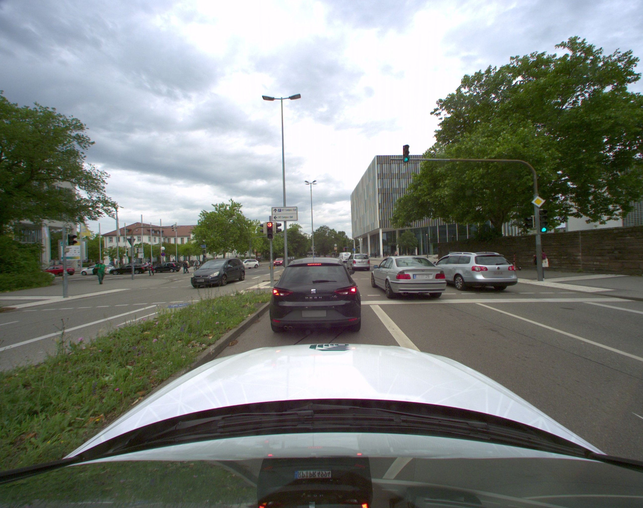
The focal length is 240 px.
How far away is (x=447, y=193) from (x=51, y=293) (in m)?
24.2

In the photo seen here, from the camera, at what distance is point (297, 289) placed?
13.6 ft

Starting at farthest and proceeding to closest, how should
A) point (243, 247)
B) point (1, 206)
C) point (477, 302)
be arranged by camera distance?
point (243, 247) → point (1, 206) → point (477, 302)

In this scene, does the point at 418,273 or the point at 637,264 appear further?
the point at 637,264

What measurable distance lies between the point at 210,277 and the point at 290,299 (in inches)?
453

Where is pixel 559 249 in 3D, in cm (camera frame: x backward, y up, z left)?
(-1414, 20, -1371)

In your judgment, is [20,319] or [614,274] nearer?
[20,319]

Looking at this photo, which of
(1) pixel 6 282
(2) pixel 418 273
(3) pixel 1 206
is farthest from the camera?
(3) pixel 1 206

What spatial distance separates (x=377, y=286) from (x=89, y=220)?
29.2 metres

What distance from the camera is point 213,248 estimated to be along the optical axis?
135ft

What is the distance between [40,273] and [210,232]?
24.9 metres

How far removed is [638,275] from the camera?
35.5 feet

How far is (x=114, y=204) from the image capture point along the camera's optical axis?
25865mm

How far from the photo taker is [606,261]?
12.0 m

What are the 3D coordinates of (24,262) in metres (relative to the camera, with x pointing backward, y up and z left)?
(-15.99, -0.68, 20.05)

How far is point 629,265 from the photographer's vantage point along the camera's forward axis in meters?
11.2

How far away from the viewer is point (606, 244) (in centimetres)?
1199

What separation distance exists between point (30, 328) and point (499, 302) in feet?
41.1

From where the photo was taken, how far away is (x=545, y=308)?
20.5 feet

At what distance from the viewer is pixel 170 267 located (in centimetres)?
3545

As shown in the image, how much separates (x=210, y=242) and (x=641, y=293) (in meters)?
44.7

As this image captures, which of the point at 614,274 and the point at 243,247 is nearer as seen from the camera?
the point at 614,274

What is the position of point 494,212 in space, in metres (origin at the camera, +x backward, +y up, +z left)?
(-22.21, 3.60, -15.53)
